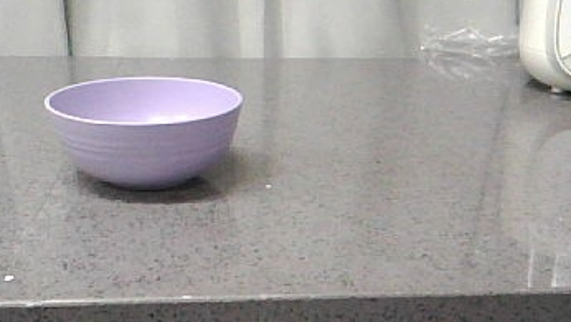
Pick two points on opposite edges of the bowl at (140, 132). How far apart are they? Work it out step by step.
True size ≈ 11.4 cm
Opposite edges: (58, 132), (233, 132)
Size in pixels = 233 − 58 = 175 px
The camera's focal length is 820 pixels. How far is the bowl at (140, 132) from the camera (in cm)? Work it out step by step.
Depth = focal length × true size / size in pixels = 820 × 11.4 / 175 = 53.4 cm
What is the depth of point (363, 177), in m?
0.60
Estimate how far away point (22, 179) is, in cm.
58.5
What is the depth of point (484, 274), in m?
0.46
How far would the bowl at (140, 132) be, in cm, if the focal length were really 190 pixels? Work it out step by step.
Depth = focal length × true size / size in pixels = 190 × 11.4 / 175 = 12.4 cm
